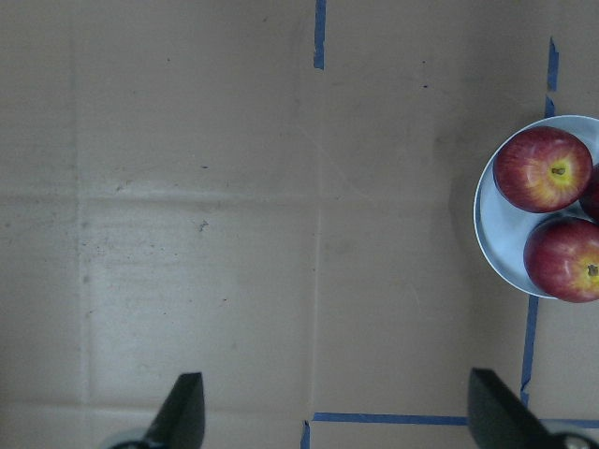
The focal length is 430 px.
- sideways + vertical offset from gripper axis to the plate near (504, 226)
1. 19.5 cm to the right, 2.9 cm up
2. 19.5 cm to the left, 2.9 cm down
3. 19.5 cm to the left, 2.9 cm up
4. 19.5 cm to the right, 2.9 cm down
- 1
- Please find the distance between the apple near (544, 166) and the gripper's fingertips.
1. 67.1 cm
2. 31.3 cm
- 2
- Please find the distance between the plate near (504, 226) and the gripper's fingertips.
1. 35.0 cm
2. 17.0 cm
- 1
